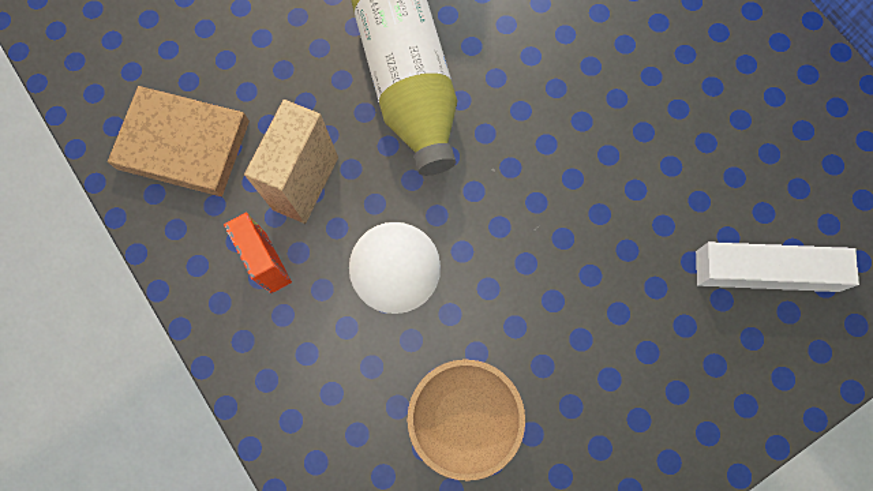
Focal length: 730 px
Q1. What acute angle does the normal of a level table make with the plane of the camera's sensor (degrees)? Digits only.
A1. 76

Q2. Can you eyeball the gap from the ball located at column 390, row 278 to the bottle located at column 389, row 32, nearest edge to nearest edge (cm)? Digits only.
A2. 4

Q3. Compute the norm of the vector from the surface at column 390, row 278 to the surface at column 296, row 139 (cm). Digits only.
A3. 12

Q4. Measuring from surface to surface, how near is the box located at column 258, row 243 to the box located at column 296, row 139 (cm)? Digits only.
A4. 2

